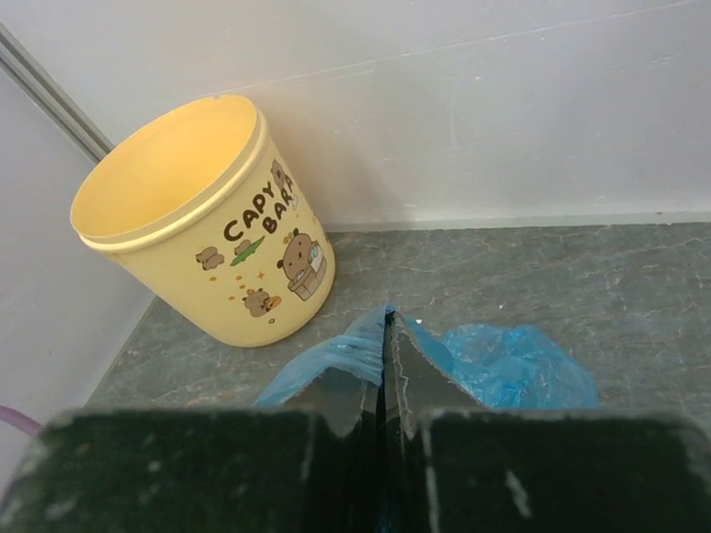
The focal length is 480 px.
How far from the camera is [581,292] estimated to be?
0.51 m

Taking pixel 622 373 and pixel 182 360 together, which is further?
pixel 182 360

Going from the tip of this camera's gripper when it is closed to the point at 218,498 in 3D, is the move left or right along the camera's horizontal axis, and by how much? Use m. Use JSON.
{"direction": "left", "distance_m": 0.018}

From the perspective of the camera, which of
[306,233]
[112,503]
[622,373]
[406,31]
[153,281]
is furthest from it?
[306,233]

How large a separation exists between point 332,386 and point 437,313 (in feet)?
1.62

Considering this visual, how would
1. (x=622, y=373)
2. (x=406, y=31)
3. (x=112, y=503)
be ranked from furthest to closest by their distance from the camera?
(x=406, y=31)
(x=622, y=373)
(x=112, y=503)

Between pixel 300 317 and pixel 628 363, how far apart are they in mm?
374

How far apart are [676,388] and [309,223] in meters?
0.42

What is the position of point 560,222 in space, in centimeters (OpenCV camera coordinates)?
(25.6, -5.5, 58.1)

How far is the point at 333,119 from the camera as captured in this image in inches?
23.99

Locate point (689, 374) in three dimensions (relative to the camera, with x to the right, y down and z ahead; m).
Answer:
(0.305, 0.099, 0.415)

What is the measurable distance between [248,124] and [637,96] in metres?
0.42

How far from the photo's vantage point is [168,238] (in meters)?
0.47

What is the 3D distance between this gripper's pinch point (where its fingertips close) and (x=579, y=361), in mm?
388

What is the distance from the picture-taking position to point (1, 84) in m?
0.68

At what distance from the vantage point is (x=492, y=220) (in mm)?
628

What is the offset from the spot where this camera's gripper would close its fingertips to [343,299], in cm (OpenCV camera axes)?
(-2.3, 2.6, 49.2)

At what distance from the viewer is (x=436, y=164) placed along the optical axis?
61.1cm

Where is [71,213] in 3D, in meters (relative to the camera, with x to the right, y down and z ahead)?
(-0.302, -0.056, 0.533)

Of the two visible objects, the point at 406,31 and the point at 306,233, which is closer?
the point at 406,31

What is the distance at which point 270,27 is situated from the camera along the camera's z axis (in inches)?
21.16

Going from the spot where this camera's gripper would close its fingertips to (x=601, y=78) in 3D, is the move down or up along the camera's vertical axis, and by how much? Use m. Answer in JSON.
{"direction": "up", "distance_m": 0.203}

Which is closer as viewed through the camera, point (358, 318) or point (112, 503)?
point (112, 503)

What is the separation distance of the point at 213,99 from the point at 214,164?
0.09 meters

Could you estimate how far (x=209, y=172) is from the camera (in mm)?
647

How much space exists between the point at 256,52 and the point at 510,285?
404 millimetres

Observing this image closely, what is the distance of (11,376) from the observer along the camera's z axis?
2.283ft
